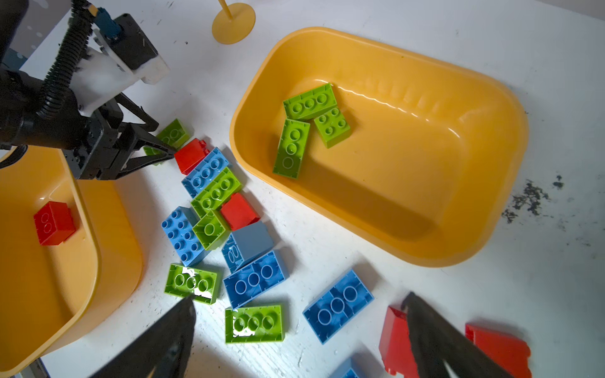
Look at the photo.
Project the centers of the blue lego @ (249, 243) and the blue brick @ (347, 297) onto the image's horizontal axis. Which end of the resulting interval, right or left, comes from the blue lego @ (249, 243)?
Left
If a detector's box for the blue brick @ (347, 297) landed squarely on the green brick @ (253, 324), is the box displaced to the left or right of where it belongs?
Left
